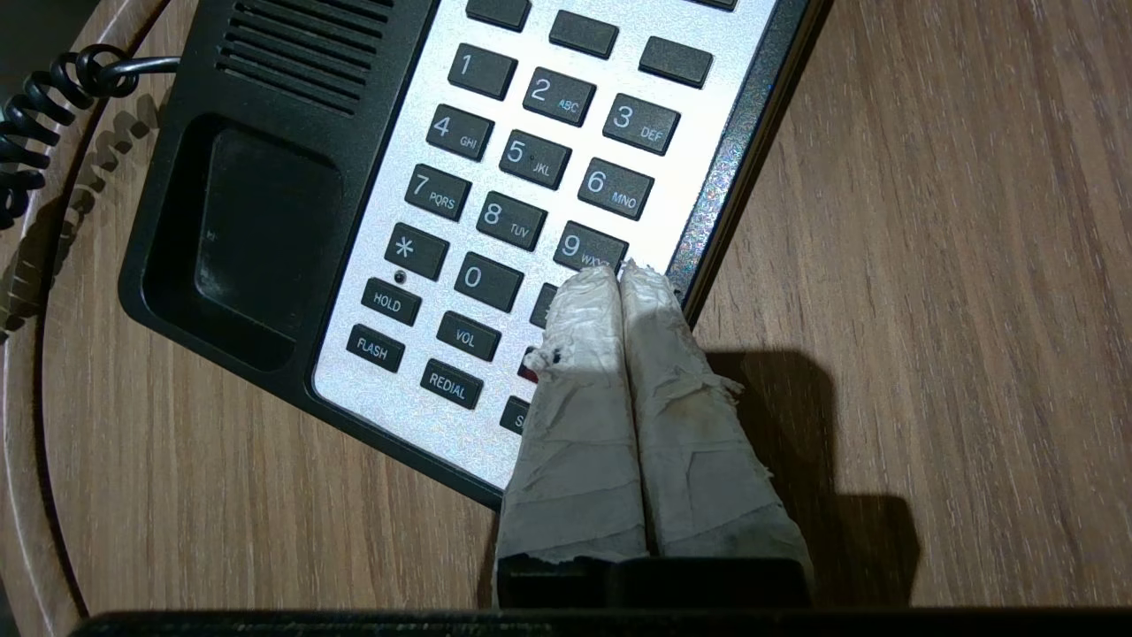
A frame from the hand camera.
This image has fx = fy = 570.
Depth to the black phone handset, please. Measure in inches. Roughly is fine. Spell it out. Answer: Seven inches.
